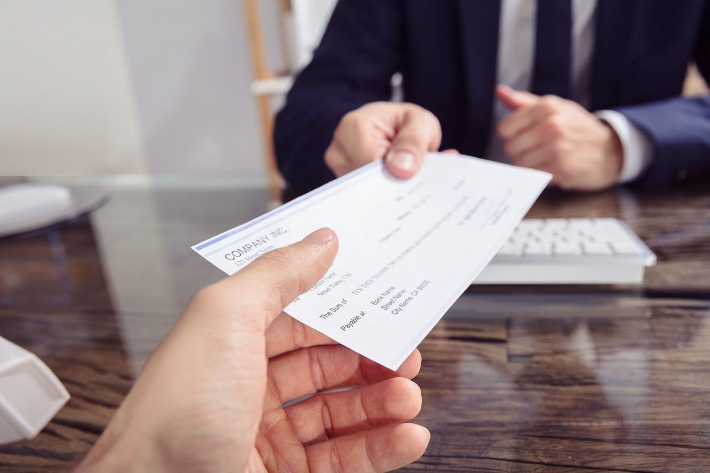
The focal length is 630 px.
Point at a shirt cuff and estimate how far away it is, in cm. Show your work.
Pixel: (629, 145)
Endpoints: (613, 110), (640, 174)
Span in the image = √((640 - 613)² + (174 - 110)²) = 69 px
True span ≈ 6.8 cm
Distance from the camera = focal length × true span / span in the image = 630 × 6.8 / 69 = 62.1 cm
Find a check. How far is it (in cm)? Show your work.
Pixel: (391, 246)
Endpoints: (226, 272), (547, 181)
Span in the image = √((547 - 226)² + (272 - 181)²) = 334 px
True span ≈ 17.9 cm
Distance from the camera = focal length × true span / span in the image = 630 × 17.9 / 334 = 33.8 cm
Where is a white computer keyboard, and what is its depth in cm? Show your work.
Pixel: (570, 253)
Endpoints: (483, 269), (649, 249)
Span in the image = √((649 - 483)² + (269 - 249)²) = 167 px
True span ≈ 11.0 cm
Distance from the camera = focal length × true span / span in the image = 630 × 11.0 / 167 = 41.5 cm
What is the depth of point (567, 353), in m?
0.350
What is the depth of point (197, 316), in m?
0.260
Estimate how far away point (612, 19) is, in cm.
67.6
